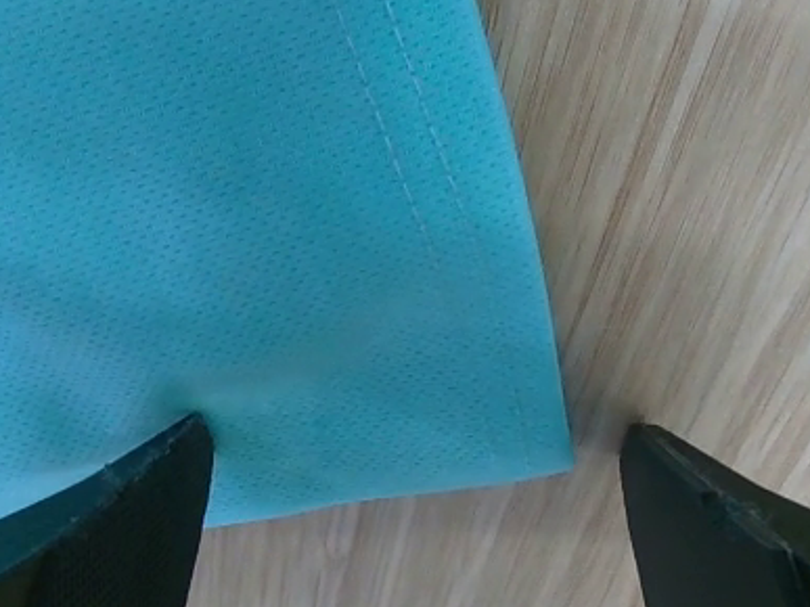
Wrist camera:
How far forward is the cloth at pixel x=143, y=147, measured from the fingertips along where the gripper points? Give it in metres.
0.013 m
Looking at the gripper, is the cloth off to its left or its right?
Left
